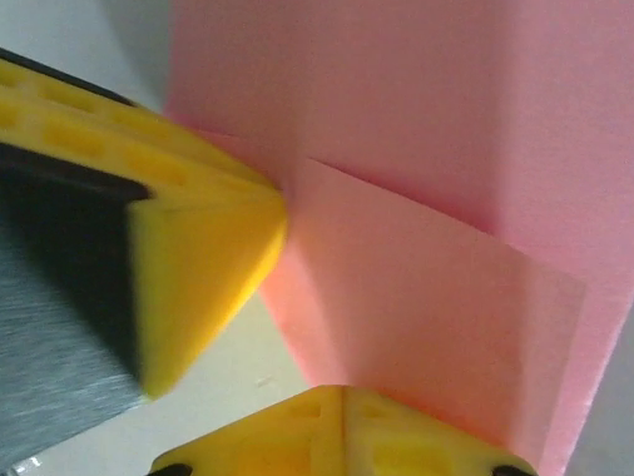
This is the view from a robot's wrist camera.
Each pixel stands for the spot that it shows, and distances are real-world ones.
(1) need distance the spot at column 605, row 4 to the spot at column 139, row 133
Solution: 0.073 meters
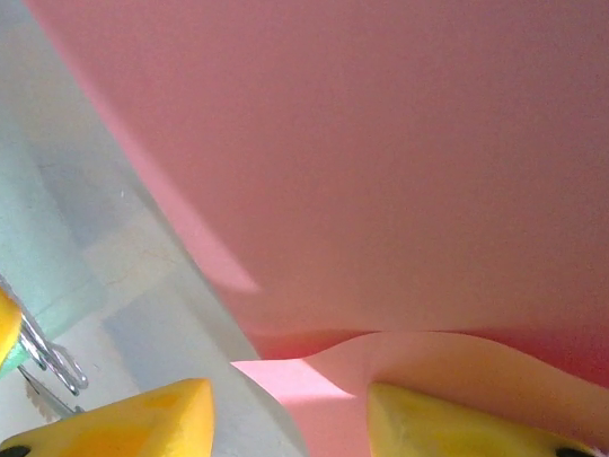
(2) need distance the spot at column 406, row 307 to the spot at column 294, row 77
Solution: 0.040 meters
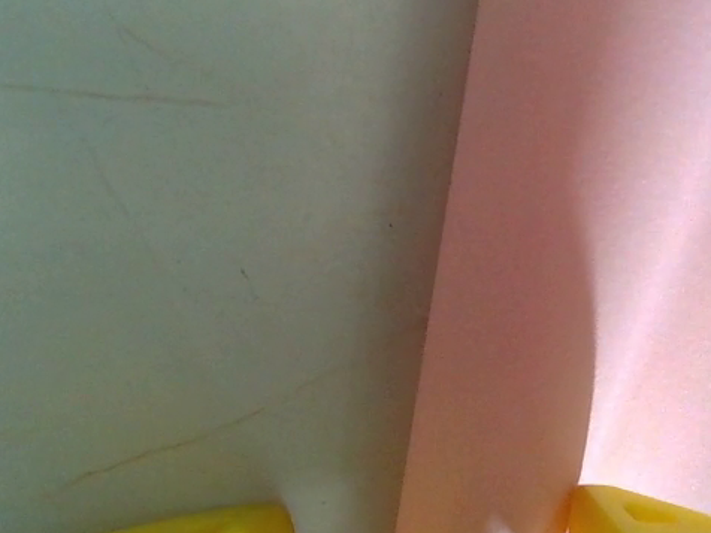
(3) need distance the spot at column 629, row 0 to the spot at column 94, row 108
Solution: 0.067 meters
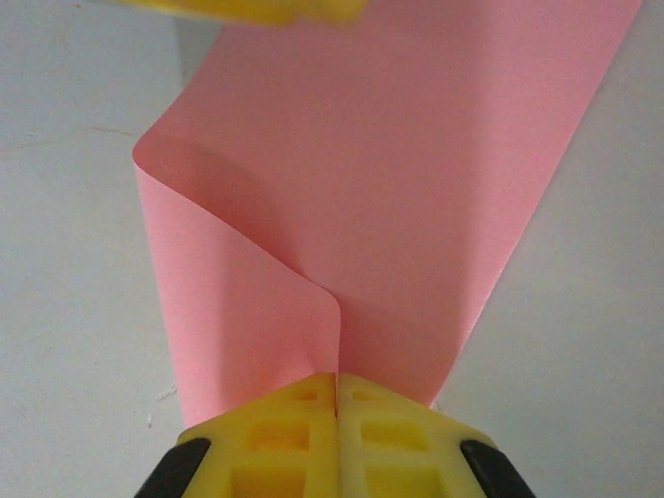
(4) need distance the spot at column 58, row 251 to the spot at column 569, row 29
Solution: 0.151 meters
